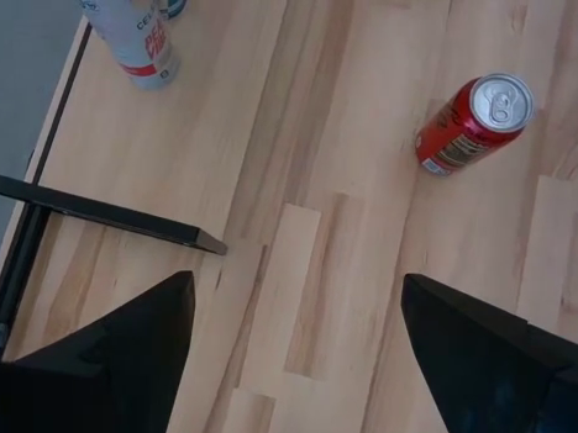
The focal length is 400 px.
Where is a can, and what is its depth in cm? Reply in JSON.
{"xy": [481, 121], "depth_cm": 33.5}
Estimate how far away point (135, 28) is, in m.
0.32
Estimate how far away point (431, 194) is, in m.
0.45
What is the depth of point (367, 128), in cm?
45.9
